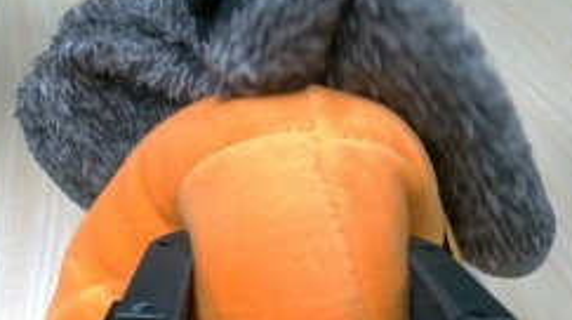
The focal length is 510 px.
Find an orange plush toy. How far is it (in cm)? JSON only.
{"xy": [311, 137], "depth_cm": 10.0}
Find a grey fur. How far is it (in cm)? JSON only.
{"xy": [351, 27], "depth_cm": 10.2}
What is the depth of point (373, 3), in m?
0.098
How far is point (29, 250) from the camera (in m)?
0.234
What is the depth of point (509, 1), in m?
0.429
